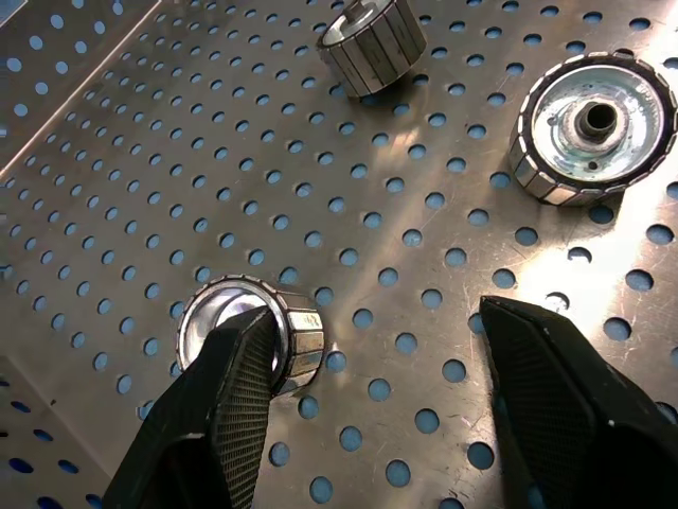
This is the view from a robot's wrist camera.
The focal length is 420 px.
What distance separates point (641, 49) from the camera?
5.3 inches.
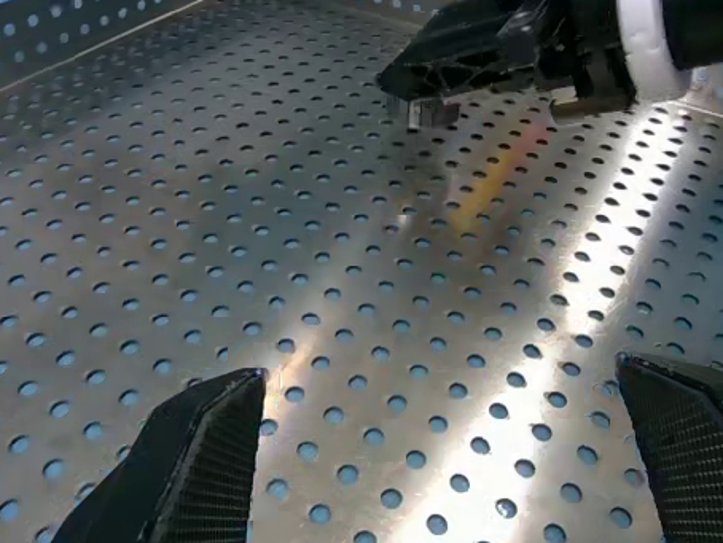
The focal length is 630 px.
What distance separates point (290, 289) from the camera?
10.3 inches.
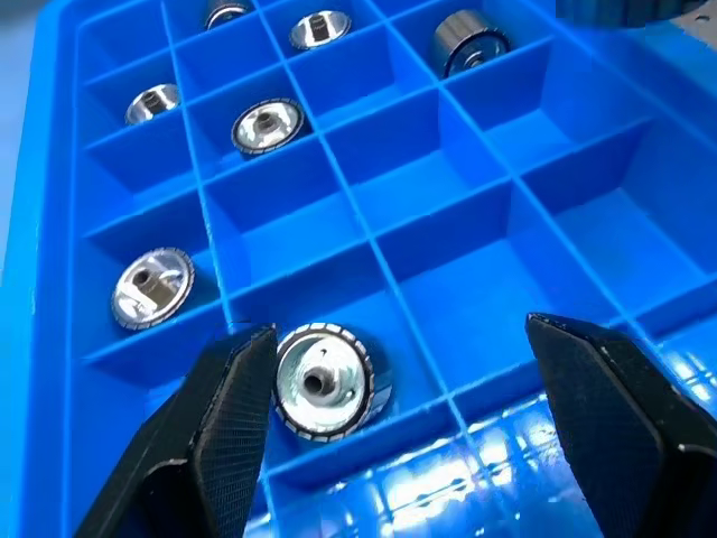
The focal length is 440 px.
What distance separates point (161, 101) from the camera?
8.5 inches.
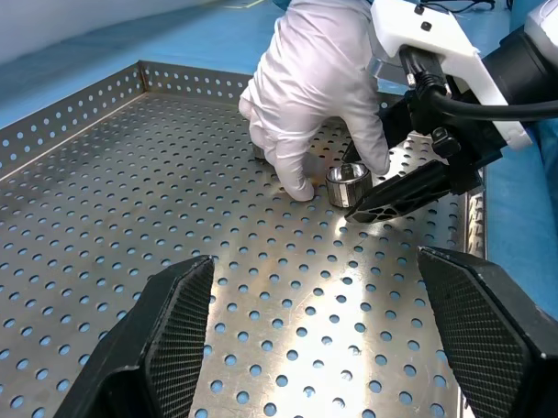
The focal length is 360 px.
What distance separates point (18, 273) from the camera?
9.6 inches.
